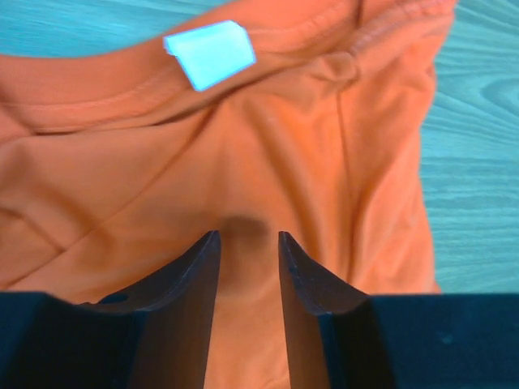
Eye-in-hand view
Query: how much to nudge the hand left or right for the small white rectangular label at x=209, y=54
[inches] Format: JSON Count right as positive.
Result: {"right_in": -0.5}
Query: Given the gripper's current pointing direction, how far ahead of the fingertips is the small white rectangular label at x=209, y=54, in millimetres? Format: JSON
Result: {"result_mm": 40}
